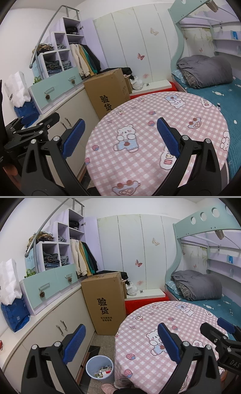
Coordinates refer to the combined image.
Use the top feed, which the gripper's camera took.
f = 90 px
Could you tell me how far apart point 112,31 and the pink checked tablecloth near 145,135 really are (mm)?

1673

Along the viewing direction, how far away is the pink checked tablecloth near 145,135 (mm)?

289

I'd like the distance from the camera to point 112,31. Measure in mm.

1396

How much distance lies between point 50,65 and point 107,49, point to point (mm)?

1060

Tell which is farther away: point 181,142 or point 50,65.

point 50,65

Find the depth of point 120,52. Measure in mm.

1539

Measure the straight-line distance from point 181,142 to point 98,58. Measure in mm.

1717

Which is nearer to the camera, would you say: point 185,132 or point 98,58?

point 185,132

